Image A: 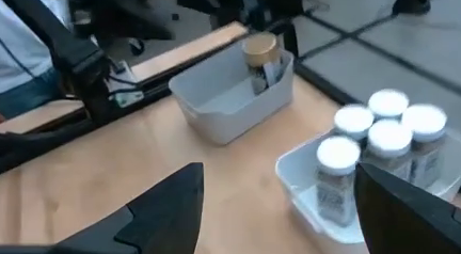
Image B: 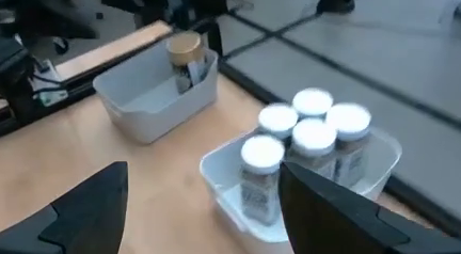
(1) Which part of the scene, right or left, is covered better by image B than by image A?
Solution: right
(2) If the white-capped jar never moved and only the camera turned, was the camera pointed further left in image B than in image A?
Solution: no
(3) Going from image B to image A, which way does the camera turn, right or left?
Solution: left
